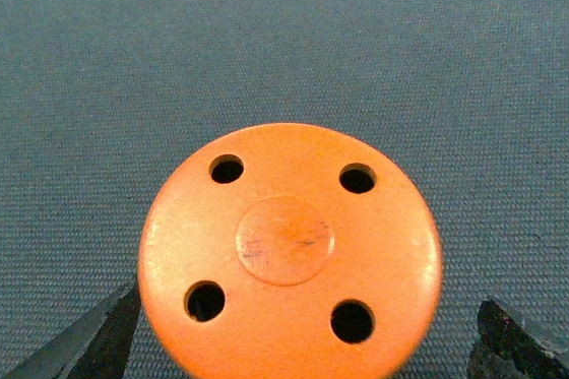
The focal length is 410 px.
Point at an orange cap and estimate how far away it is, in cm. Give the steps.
Position in the image: (290, 268)
Opposite edges: (150, 212), (428, 323)
Size in pixels = sqrt((428 - 150)^2 + (323 - 212)^2) = 299 px
True size ≈ 5.3 cm
Depth = focal length * true size / size in pixels = 410 * 5.3 / 299 = 7.3 cm
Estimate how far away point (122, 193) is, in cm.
16.5
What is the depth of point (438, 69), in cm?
18.6
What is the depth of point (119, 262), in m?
0.149
